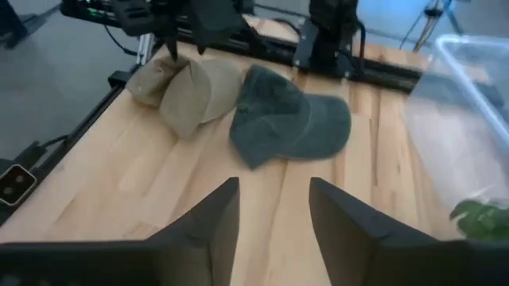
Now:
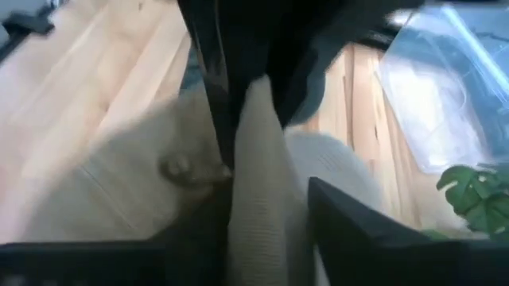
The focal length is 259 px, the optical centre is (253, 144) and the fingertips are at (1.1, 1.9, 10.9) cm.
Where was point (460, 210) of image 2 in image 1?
[474, 237]
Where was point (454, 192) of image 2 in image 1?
[465, 222]
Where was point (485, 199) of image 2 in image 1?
[491, 230]
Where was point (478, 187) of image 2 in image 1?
[485, 220]
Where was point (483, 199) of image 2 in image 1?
[490, 230]
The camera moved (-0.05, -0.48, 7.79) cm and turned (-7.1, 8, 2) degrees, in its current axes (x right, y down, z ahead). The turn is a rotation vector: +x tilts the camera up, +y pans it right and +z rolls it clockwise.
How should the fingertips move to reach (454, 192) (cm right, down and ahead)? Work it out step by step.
Same point in image 1: (465, 222)
Lens distortion: small
With the camera's turn undone = (465, 222) rotated by (7.1, -8, -2) degrees = (408, 177)
Disparity in x = 408 - 454 = -46 px
Pixels from centre = 408 - 253 = 155 px
Depth = (focal length * move right - pixels from centre * move ahead) / disparity = (259 * (-0.05) - 155 * 7.79) / (-46) = (-12.95 - 1207.45) / (-46) = -1220.4 / (-46) = 26.5 cm
Right of the camera ~ 20.9 cm
Down from the camera ~ 5.0 cm
From the fingertips = (right, down, depth) - fingertips = (20.9, 5.0, 26.5) - (1.1, 1.9, 10.9) = (19.8, 3.1, 15.6) cm
Between the fingers? no
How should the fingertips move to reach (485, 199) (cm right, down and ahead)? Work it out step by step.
Same point in image 1: (491, 230)
Lens distortion: small
With the camera's turn undone = (491, 230) rotated by (7.1, -8, -2) degrees = (428, 182)
Disparity in x = 428 - 485 = -57 px
Pixels from centre = 428 - 253 = 175 px
Depth = (focal length * move right - pixels from centre * move ahead) / disparity = (259 * (-0.05) - 175 * 7.79) / (-57) = (-12.95 - 1363.25) / (-57) = -1376.2 / (-57) = 24.1 cm
Right of the camera ~ 22.0 cm
Down from the camera ~ 5.1 cm
From the fingertips = (right, down, depth) - fingertips = (22.0, 5.1, 24.1) - (1.1, 1.9, 10.9) = (20.9, 3.2, 13.2) cm
Between the fingers? no
